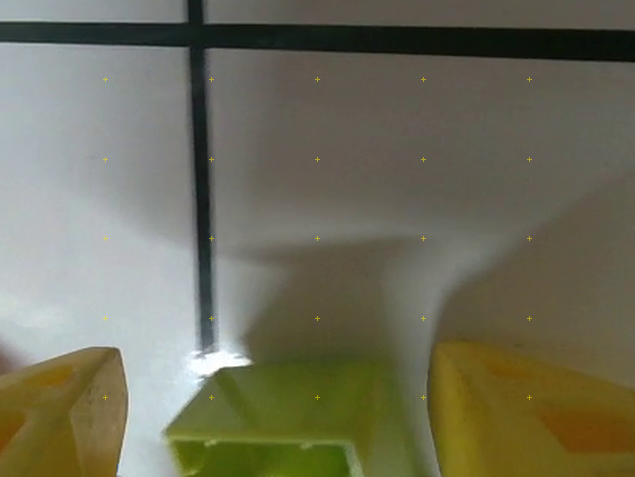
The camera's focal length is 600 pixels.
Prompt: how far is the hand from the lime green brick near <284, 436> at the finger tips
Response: Something like 19 mm.

